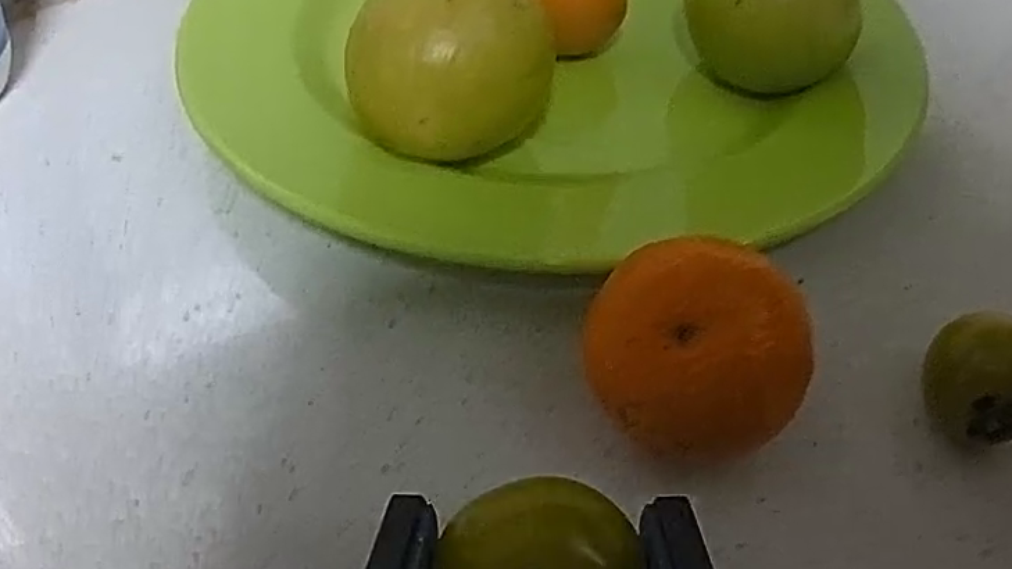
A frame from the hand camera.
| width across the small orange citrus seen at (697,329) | 4 cm |
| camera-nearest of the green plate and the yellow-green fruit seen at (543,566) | the yellow-green fruit |
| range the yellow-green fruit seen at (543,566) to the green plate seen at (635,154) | 13 cm |
